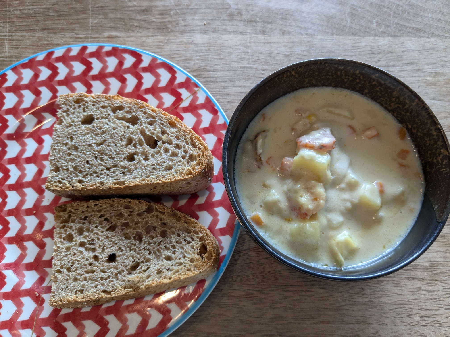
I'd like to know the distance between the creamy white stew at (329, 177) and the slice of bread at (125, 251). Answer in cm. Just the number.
16.1
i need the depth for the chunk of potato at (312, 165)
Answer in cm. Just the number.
25.7
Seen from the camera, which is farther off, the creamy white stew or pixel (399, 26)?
pixel (399, 26)
